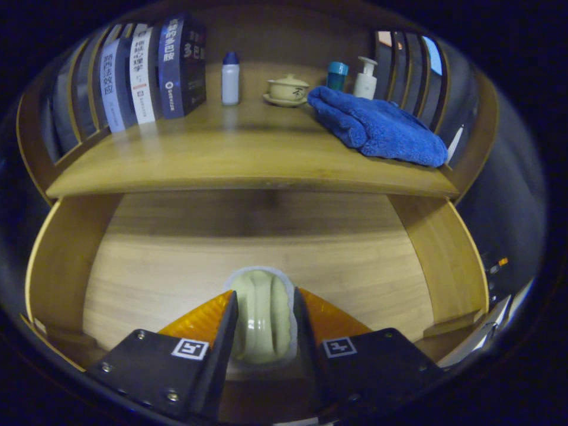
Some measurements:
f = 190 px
Question: Let me know whether pixel (300, 218) is farther from the camera than 8 in. Return a boolean.
Answer: true

Question: Figure out the depth difference between pixel (327, 225) and the closer pixel (220, 308)
[inches] Answer in a sentence.
Answer: Pixel (327, 225) sits deeper in the scene than pixel (220, 308), by 7.3 in.

Question: depth from camera for pixel (205, 187)
[inches] Answer in a sentence.
Answer: Pixel (205, 187) has a depth from the camera of 5.5 in.

Question: Tell me how far into the scene pixel (307, 141) sits, measured from the camera. [inches] Answer in a sentence.
Answer: Along the camera's viewing axis, pixel (307, 141) is 7.8 in out.

Question: How far do you reckon pixel (141, 146) is from pixel (398, 148)? [inches] Answer in a sentence.
Answer: distance from pixel (141, 146) to pixel (398, 148) is roughly 11.4 in

Question: Give the depth of pixel (141, 146) relative to the camera. [inches] Answer in a sentence.
Answer: Pixel (141, 146) is at a depth of 6.7 in.

